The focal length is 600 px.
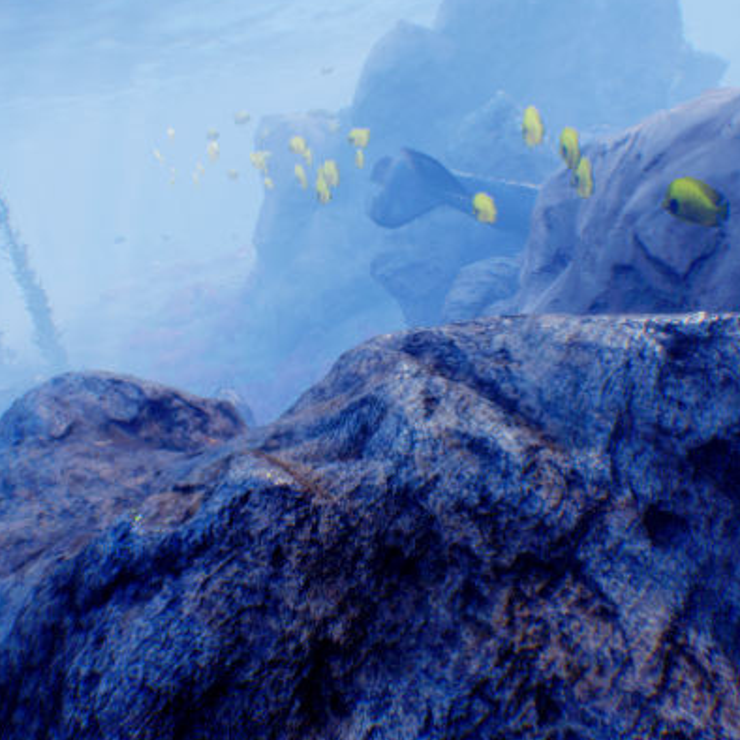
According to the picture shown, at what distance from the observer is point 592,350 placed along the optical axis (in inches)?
125

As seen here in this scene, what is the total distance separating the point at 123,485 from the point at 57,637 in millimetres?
1593

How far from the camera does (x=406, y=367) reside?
10.8ft

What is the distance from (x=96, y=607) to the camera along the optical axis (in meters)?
2.00

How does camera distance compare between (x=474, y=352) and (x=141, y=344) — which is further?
(x=141, y=344)

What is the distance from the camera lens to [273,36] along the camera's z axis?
36.2 metres

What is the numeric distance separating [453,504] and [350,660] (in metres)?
0.69

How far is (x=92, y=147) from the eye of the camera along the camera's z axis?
235 ft

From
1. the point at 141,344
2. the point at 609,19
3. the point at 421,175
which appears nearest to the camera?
the point at 421,175

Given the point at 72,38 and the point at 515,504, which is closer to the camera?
the point at 515,504

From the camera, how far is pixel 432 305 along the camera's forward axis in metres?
16.4

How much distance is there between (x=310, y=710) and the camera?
193 cm

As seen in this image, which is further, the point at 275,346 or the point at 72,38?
the point at 72,38

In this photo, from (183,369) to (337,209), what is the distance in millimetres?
8227

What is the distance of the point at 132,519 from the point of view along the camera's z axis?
2183mm

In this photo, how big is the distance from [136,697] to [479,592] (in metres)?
1.17

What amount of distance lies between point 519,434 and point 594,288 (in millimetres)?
3986

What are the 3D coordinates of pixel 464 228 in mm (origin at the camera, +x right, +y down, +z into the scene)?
(2591, -3976, 16324)

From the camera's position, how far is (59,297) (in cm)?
3928

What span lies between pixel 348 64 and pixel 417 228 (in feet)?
165

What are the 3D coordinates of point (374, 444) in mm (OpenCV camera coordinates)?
(14, 300, 2654)

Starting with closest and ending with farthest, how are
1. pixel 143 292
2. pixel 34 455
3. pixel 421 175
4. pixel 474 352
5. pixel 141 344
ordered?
pixel 474 352, pixel 34 455, pixel 421 175, pixel 141 344, pixel 143 292

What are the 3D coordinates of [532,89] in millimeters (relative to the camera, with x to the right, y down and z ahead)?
(6024, -10490, 21434)
